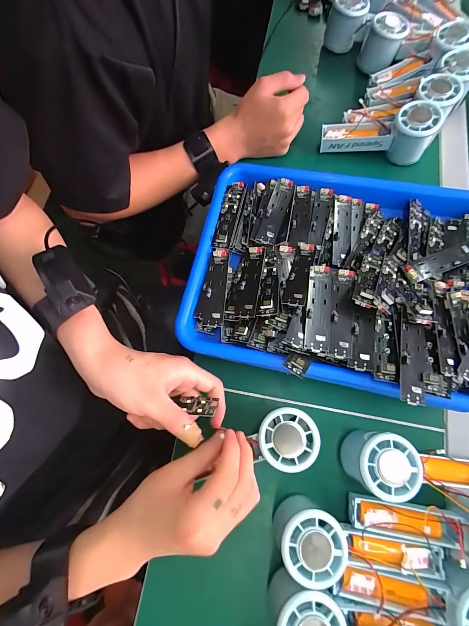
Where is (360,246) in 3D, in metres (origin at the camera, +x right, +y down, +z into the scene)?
(0.151, -0.080, 0.350)

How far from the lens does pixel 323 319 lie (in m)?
0.295

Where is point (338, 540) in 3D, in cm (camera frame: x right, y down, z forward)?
(9.2, 20.2, 26.1)

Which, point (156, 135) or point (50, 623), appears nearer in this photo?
point (50, 623)

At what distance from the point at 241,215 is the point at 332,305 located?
0.165 m

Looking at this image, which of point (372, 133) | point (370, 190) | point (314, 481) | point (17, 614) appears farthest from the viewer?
point (372, 133)

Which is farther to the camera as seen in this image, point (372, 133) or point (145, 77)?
point (372, 133)

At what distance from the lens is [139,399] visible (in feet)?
0.848

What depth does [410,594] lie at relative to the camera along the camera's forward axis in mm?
262

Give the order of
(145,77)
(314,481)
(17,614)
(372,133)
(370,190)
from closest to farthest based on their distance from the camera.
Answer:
(17,614) → (145,77) → (314,481) → (370,190) → (372,133)

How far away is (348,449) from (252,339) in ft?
0.535

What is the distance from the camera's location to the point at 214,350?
31.3 centimetres

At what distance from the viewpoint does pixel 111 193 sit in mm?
361

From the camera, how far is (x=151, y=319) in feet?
1.461

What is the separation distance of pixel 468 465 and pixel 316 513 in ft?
0.551

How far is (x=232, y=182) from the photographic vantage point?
38.2 cm

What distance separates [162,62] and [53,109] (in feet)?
0.643

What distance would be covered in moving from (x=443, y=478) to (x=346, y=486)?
94mm

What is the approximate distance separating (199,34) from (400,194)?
0.313 metres

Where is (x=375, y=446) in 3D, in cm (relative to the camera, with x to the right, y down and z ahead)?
(13.3, 12.5, 27.5)

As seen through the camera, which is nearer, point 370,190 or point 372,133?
point 370,190

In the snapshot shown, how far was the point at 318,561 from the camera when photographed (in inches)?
9.87

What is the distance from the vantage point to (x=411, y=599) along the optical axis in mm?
261
